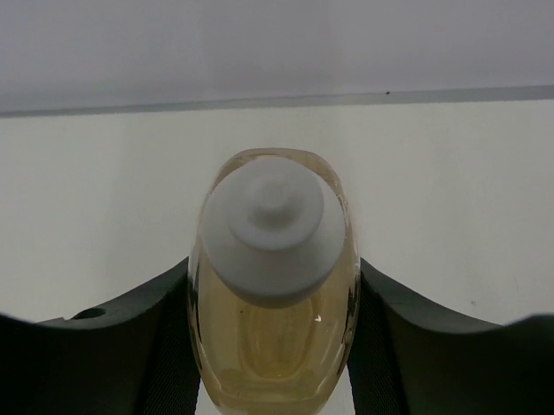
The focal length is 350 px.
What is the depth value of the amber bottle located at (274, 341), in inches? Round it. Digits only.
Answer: 4
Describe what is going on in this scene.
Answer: A bottle with a white top and a yellowish, see-through body is held between two black gripper fingers. Behind it is a plain, pale surface with a grey strip running across it. The picture is rather dim.
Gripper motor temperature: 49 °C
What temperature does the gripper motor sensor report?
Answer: The gripper motor is at 49 °C.
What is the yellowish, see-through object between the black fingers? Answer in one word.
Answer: Bottle
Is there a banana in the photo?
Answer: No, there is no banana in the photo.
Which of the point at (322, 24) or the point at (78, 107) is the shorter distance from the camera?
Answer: point at (322, 24)
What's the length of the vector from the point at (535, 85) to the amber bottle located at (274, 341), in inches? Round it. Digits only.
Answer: 15
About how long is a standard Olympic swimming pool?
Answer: 50 metres
